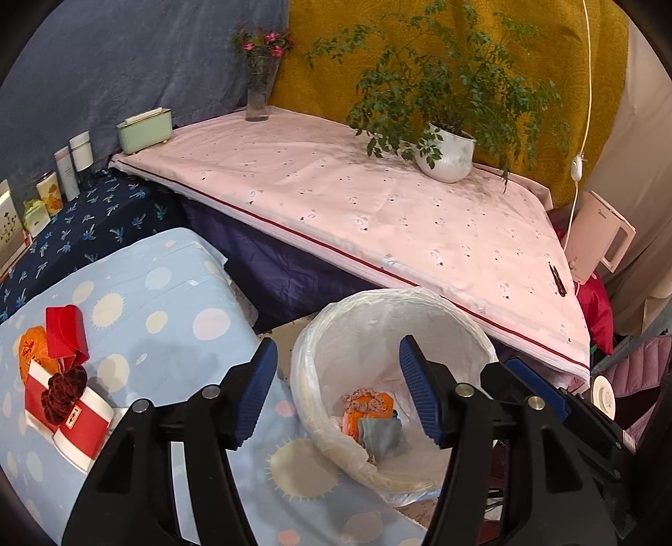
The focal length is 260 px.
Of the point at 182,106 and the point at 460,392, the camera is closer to the point at 460,392.
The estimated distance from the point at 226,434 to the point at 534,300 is 45.1 cm.
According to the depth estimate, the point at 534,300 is 33.3 cm from the camera.
